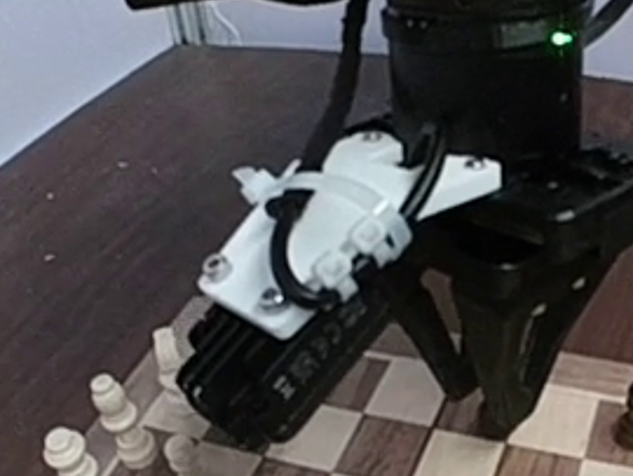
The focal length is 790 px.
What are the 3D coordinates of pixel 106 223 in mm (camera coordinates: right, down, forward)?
(-140, -11, 520)

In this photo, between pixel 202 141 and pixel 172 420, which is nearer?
pixel 172 420

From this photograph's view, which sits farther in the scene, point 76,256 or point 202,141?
point 202,141

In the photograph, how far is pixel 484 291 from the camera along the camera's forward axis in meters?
0.213

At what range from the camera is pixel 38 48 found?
0.692 m

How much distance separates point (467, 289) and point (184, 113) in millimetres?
468

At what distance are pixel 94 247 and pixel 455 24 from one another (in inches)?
13.86

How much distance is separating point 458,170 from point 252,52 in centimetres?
56.5

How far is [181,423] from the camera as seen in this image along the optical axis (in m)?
0.320

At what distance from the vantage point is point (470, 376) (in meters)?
0.276

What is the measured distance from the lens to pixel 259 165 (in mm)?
543

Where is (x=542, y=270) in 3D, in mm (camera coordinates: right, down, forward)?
(63, 9, 214)

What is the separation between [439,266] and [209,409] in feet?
0.253

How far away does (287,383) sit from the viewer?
0.184 meters

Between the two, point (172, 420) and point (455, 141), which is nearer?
point (455, 141)

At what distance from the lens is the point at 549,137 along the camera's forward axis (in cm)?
21.1

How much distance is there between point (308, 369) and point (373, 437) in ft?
0.386

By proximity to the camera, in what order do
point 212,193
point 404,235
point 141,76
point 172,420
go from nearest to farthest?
point 404,235
point 172,420
point 212,193
point 141,76

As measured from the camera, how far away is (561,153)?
0.706 ft

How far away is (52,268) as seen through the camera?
0.489 metres

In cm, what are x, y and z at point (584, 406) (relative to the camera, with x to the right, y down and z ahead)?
(10.2, 6.4, 28.5)

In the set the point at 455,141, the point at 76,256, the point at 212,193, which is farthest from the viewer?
the point at 212,193

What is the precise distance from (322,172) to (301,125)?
392 millimetres
